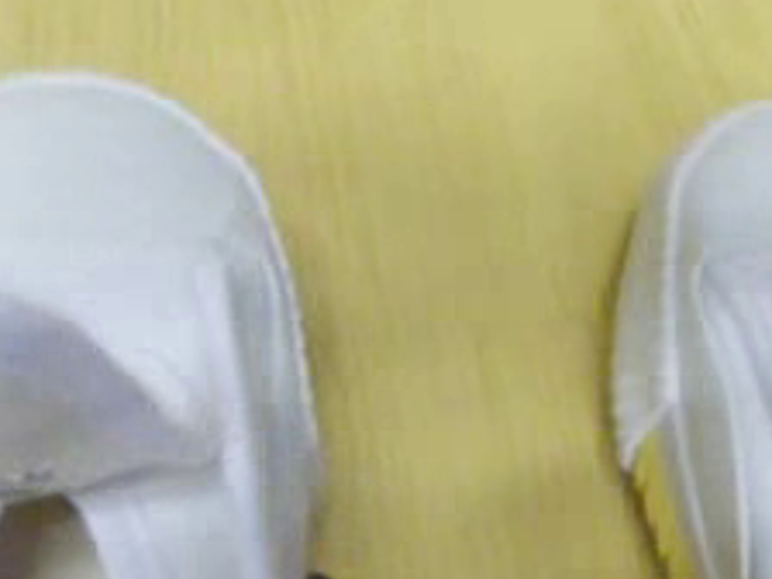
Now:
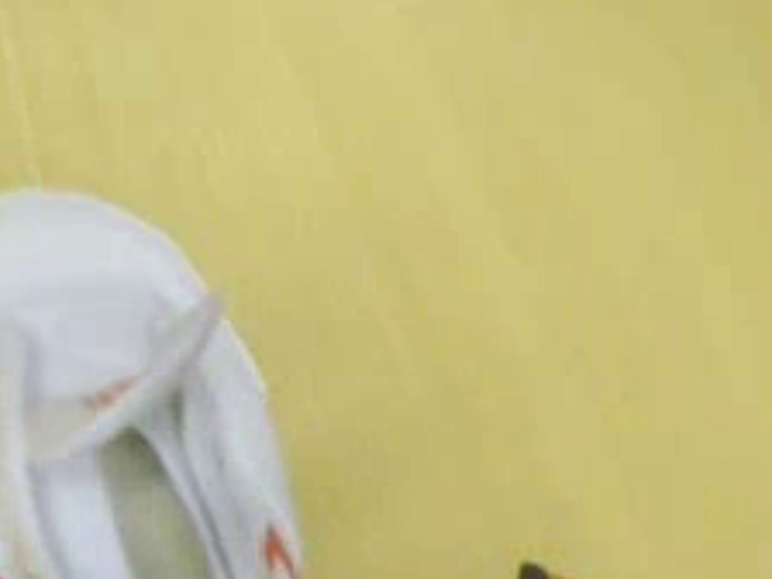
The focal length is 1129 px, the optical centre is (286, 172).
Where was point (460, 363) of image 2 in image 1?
out of view
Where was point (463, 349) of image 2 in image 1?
out of view
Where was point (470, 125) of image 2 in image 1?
out of view
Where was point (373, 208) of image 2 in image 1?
out of view
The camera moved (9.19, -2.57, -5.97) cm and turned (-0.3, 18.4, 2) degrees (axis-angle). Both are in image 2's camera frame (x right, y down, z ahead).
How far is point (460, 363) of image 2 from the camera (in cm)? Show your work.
Match in image 1: out of view, so can't triangulate
Depth ≈ 36.3 cm
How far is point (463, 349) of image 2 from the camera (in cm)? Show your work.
Match in image 1: out of view, so can't triangulate
Depth ≈ 36.6 cm
